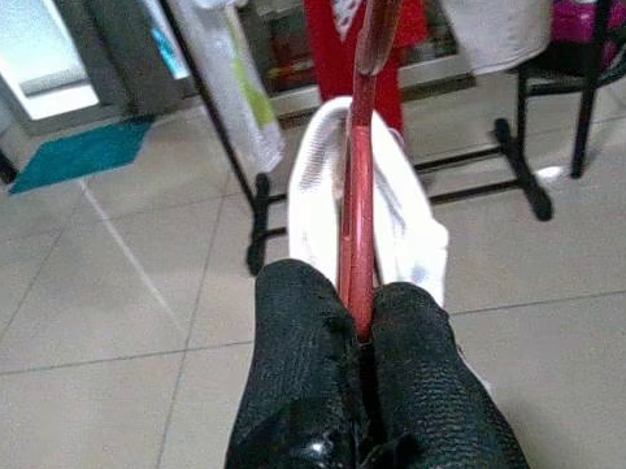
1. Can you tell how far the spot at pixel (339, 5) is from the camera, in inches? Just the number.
37.7
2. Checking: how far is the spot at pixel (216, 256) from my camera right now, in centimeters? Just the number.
127.5
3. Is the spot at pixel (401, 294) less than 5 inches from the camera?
yep
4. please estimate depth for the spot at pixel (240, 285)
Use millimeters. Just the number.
1180
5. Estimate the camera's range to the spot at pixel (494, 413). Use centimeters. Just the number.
6.6
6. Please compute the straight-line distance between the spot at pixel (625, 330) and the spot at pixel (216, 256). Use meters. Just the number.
0.859
